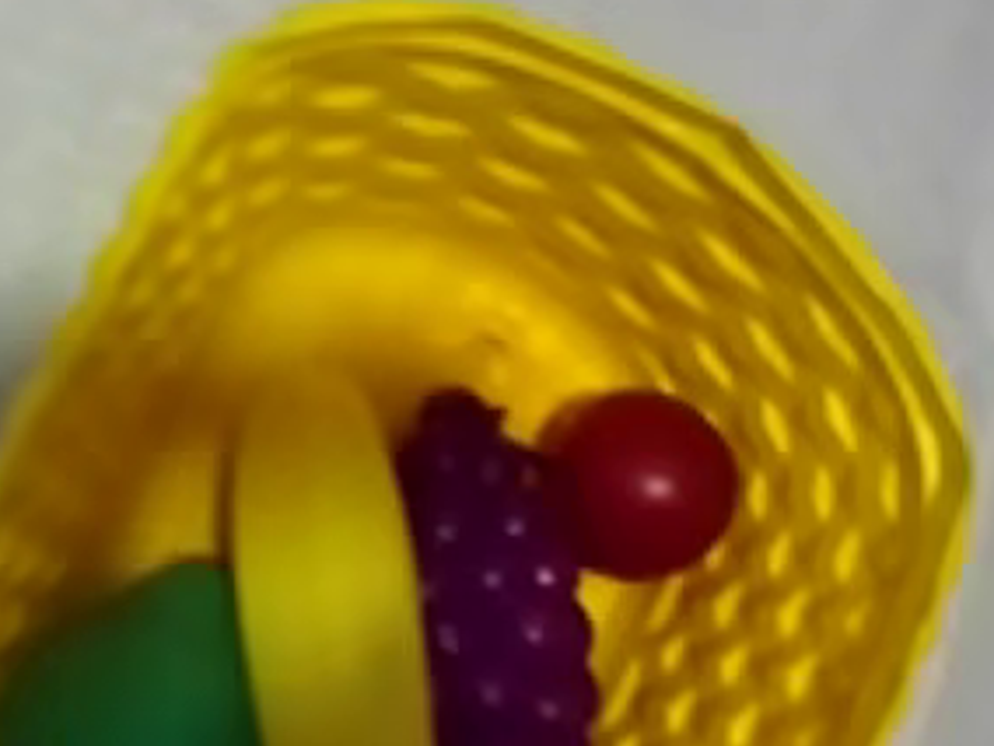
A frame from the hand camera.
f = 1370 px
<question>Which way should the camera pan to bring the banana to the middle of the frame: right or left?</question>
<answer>left</answer>
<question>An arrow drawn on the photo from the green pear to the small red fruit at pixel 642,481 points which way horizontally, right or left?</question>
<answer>right</answer>
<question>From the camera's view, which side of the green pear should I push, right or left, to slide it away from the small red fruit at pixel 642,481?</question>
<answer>right</answer>
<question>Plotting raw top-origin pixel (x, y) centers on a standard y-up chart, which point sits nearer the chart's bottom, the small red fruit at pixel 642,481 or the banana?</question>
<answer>the small red fruit</answer>
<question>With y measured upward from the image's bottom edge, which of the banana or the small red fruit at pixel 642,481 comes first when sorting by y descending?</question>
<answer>the small red fruit</answer>
